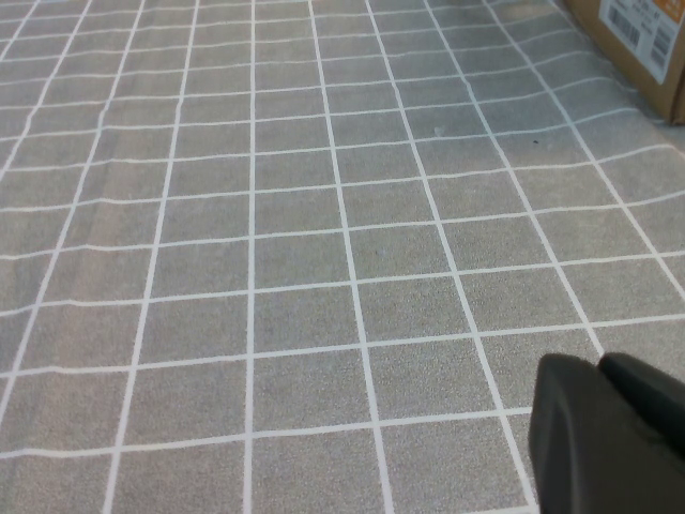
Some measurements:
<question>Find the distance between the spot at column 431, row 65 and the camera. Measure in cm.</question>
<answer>Approximately 48.0 centimeters.</answer>
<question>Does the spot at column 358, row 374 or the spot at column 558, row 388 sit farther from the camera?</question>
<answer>The spot at column 358, row 374.</answer>
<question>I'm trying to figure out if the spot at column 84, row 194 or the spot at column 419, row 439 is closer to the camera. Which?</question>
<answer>The spot at column 419, row 439.</answer>
